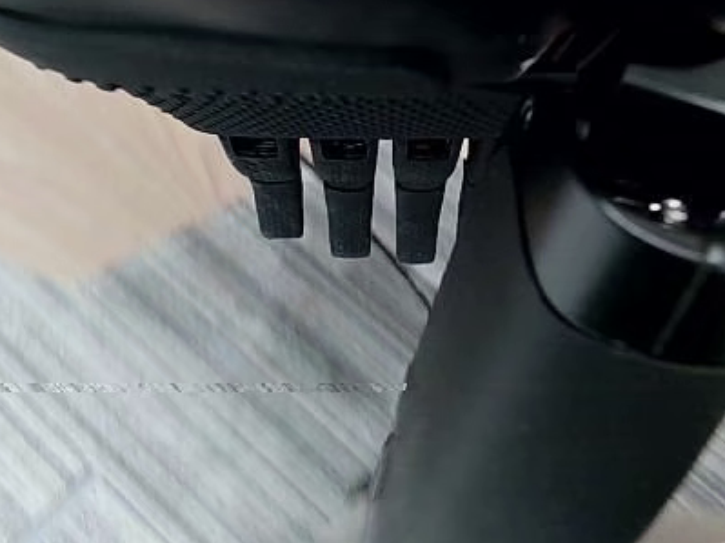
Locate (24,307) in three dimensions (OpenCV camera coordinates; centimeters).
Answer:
(-34.2, 3.5, 58.9)

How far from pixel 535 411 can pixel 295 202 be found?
0.310 feet

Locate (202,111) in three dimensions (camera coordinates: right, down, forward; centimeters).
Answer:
(-2.4, -2.5, 8.4)

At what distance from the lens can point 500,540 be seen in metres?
0.087

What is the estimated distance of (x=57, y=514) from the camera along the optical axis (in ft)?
1.815

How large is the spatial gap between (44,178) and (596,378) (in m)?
0.438

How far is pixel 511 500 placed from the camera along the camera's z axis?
0.082 metres

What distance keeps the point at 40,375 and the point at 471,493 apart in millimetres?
598

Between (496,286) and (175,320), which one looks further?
(175,320)

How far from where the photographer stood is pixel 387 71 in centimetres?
6.6

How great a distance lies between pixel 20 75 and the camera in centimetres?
31.3

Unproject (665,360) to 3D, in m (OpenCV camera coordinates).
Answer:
(0.035, 0.010, 0.062)

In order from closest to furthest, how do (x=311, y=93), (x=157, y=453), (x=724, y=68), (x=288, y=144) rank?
(x=724, y=68)
(x=311, y=93)
(x=288, y=144)
(x=157, y=453)

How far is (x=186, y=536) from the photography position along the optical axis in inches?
21.42

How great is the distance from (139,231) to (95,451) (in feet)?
0.701

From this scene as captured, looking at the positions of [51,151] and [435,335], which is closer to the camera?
[435,335]

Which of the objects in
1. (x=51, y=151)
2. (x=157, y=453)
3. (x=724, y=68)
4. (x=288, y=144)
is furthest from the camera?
(x=157, y=453)

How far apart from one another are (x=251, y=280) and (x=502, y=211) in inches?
20.74

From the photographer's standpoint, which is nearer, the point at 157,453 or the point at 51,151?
the point at 51,151

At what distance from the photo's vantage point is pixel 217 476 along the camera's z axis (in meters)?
0.551

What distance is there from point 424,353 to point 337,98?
0.138ft

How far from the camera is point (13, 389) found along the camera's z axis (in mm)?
576

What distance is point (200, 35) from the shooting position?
0.199ft
